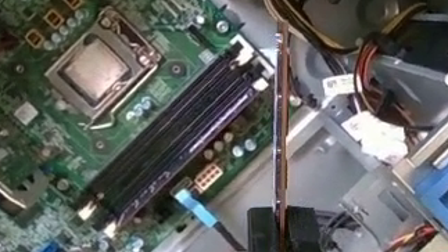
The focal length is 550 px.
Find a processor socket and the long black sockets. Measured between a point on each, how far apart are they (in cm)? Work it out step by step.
Processor socket: at (95, 71), depth ≈ 37.0 cm
Long black sockets: at (175, 140), depth ≈ 37.6 cm
Gap in the image plane ≈ 7.2 cm
Depth gap = 37.6 - 37.0 = 0.6 cm
Straight-line distance = √(gap in the image plane² + depth gap²) = √(7.2² + 0.6²) = 7.2 cm
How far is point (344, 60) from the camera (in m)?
0.390
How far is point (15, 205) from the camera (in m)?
0.315
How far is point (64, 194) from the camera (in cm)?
38.5
